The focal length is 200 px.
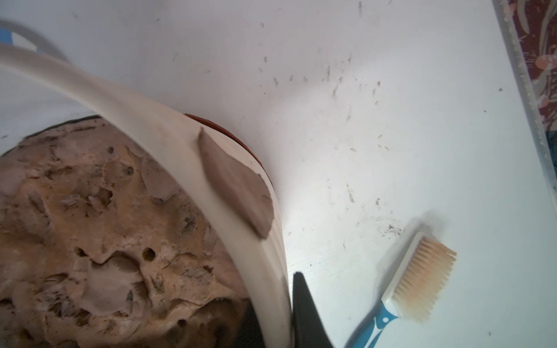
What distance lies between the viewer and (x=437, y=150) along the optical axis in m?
0.23

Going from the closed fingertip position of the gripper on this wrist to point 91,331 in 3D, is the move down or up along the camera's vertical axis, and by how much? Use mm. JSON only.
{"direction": "down", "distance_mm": 41}

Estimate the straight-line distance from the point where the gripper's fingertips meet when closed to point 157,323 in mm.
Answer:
92

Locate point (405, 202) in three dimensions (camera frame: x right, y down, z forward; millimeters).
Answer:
(149, 34, 232)

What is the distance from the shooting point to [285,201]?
0.23 metres

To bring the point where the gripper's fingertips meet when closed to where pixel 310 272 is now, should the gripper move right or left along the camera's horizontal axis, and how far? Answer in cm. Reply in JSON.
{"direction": "right", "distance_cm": 3.7}

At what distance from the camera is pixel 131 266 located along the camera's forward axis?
12.1 cm

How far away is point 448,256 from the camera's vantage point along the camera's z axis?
0.21 meters

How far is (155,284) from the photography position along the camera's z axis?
122 mm

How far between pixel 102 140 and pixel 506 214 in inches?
15.76

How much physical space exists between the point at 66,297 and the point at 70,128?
96 mm

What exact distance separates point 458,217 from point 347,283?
15.2cm

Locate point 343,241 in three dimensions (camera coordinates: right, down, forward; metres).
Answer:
(0.076, 0.078, 0.235)

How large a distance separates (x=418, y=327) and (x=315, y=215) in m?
0.19

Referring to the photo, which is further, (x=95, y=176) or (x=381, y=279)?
(x=381, y=279)

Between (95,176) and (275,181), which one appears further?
(275,181)

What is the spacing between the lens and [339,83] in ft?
0.72

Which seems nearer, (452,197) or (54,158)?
(54,158)

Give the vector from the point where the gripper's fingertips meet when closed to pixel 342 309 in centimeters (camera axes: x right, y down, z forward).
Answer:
(7.8, 10.9, 14.7)

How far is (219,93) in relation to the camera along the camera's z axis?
0.724 feet

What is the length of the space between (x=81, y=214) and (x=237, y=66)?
18.3cm

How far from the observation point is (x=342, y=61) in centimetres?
21.9

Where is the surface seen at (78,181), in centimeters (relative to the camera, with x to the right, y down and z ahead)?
(-12.1, 0.6, 11.7)

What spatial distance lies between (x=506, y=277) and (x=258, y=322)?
34.6 centimetres

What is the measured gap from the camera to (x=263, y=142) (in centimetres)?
22.5
